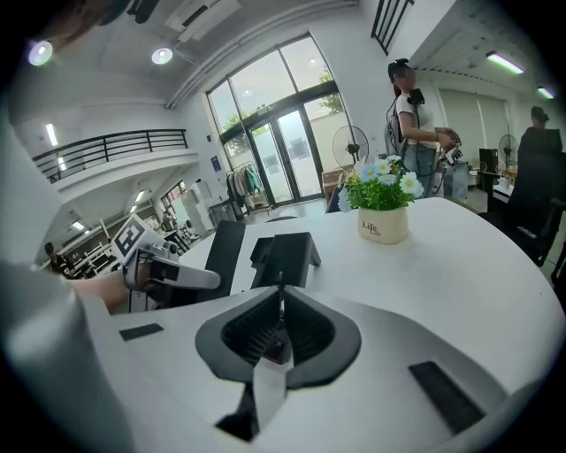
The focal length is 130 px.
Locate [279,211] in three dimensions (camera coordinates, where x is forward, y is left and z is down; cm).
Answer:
(349.9, 8.8, -24.3)

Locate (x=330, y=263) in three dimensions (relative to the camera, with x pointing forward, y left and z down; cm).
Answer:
(27.1, -10.1, 9.0)

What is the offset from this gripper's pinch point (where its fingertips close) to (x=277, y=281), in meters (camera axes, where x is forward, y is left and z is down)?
(0.077, 0.002, 0.035)

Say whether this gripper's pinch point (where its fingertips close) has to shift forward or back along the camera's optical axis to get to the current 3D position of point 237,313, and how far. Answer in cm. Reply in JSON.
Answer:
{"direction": "back", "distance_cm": 4.8}

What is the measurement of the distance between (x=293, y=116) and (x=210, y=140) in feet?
8.126

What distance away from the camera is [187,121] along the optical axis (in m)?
3.269

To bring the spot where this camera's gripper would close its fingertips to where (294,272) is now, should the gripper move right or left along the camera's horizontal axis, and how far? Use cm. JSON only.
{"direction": "right", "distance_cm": 2.4}

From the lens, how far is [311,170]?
10.538 ft

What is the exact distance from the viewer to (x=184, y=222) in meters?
4.612

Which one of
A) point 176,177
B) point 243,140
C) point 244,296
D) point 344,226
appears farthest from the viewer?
point 176,177

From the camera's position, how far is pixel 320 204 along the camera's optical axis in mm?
3045

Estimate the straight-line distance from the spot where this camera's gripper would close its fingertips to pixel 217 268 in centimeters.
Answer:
11.0

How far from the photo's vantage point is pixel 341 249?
0.297 metres

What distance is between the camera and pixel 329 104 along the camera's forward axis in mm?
2420

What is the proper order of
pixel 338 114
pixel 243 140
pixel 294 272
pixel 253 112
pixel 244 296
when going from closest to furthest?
pixel 244 296, pixel 294 272, pixel 338 114, pixel 253 112, pixel 243 140

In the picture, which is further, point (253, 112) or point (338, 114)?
point (253, 112)

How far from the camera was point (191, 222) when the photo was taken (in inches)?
168.76

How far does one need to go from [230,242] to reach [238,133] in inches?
163.88

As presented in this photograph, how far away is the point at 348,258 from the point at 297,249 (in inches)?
5.32

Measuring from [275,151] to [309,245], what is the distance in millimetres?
3626

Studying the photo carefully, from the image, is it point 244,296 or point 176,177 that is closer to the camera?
point 244,296

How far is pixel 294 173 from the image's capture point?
11.151 feet

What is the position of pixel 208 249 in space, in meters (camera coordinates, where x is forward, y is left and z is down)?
(0.566, 0.347, 0.134)

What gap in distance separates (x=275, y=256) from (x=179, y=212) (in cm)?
600.7

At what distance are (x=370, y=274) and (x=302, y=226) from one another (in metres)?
0.288

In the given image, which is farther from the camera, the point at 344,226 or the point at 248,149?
the point at 248,149

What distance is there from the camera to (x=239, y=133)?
328.6 cm
